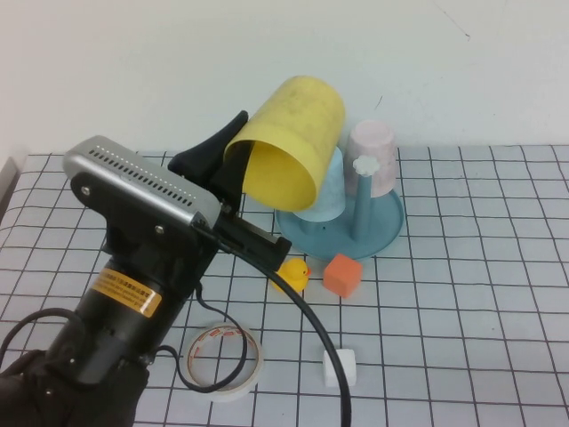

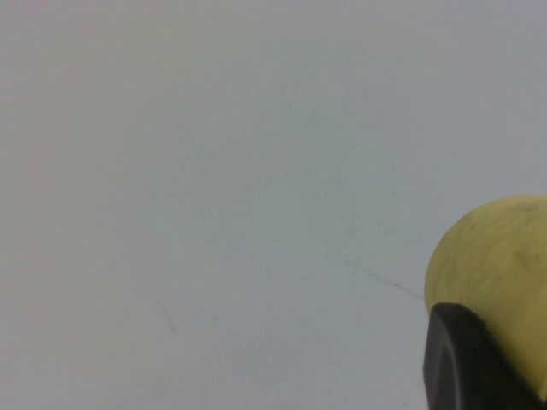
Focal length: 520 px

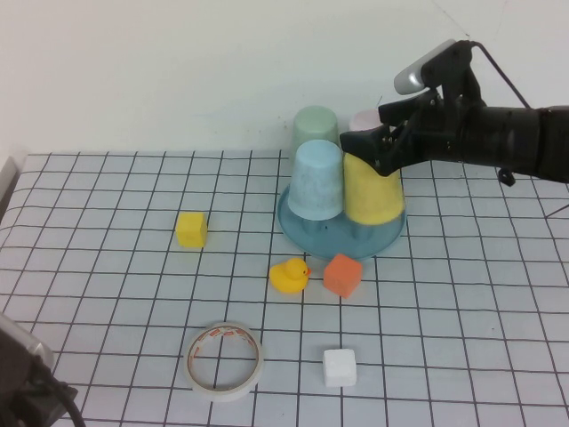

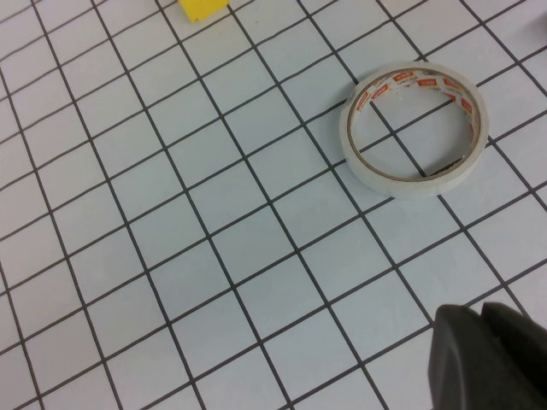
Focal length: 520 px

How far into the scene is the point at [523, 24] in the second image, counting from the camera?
0.549 metres, roughly.
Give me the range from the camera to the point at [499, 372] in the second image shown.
The point at [499, 372] in the second image shown sits about 0.085 metres away.
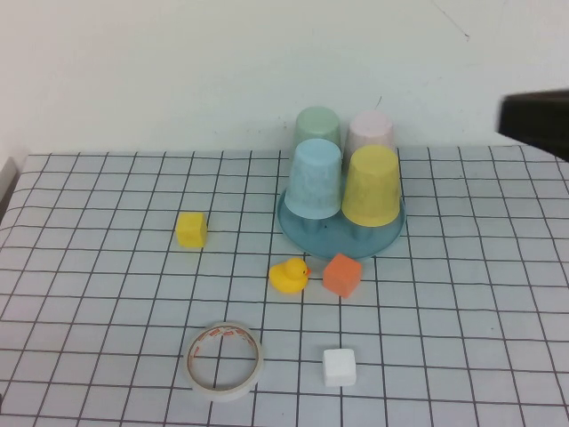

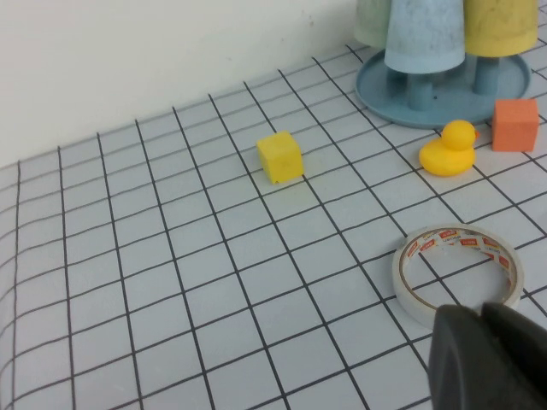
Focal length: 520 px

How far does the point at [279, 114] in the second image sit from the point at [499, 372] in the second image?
It's about 0.425 metres.
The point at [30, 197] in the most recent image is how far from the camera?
I'd estimate 0.566 metres.
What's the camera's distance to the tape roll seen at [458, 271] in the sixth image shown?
The tape roll seen at [458, 271] in the sixth image shown sits about 0.405 metres away.
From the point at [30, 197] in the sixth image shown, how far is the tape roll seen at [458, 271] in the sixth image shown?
About 0.442 metres apart.
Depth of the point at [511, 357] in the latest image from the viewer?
Roughly 0.093 metres from the viewpoint.
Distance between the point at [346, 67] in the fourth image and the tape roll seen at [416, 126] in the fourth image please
That's roughly 0.069 metres.
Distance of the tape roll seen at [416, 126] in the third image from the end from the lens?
Somewhere near 0.349 metres.
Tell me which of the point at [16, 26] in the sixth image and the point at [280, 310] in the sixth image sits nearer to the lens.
Should be the point at [280, 310] in the sixth image.
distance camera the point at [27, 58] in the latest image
About 0.559 metres.
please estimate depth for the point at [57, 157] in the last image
0.614 metres from the camera.
